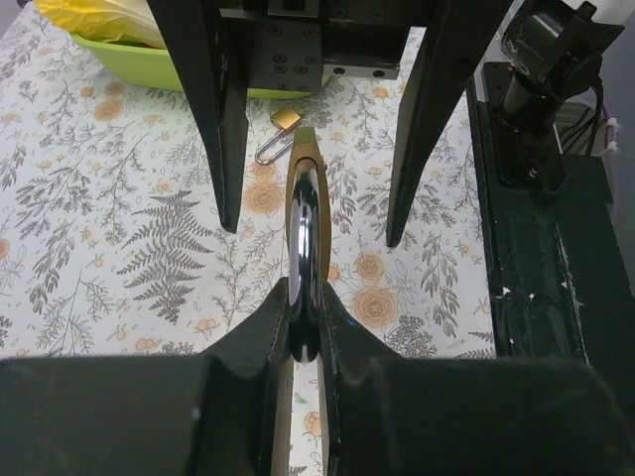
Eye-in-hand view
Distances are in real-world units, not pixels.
<question>how far apart point (300,427) and point (177,253)
Answer in a sentence.</question>
<answer>The Euclidean distance from point (300,427) to point (177,253) measures 21.2 cm.</answer>
<question>How far does the camera sit from point (515,253)? Answer in a sentence.</question>
<answer>The z-distance from the camera to point (515,253) is 38.9 cm.</answer>
<question>From where this photo was taken, how far away is point (623,206)? Answer in a sentence.</question>
<answer>In camera coordinates, point (623,206) has a depth of 40.7 cm.</answer>
<question>Which is the far one, point (188,291) or point (300,427)? Answer in a sentence.</question>
<answer>Comparing point (300,427) and point (188,291), the more distant object is point (188,291).</answer>
<question>Distance from camera to point (445,84): does it exceed 20 cm? Return a boolean.</question>
<answer>false</answer>
<question>Depth reading at point (219,101)? Answer in a sentence.</question>
<answer>From the viewpoint of this photo, point (219,101) is 15.4 cm away.</answer>
